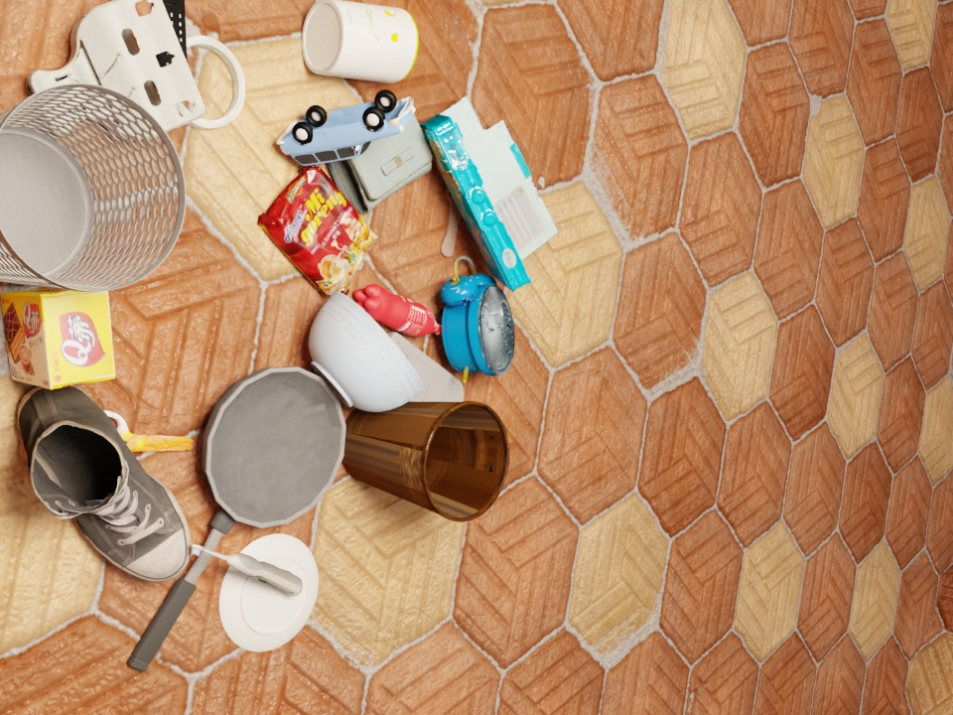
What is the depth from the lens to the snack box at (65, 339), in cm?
81.5
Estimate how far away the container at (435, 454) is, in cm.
105.5
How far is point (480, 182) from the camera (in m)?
1.110
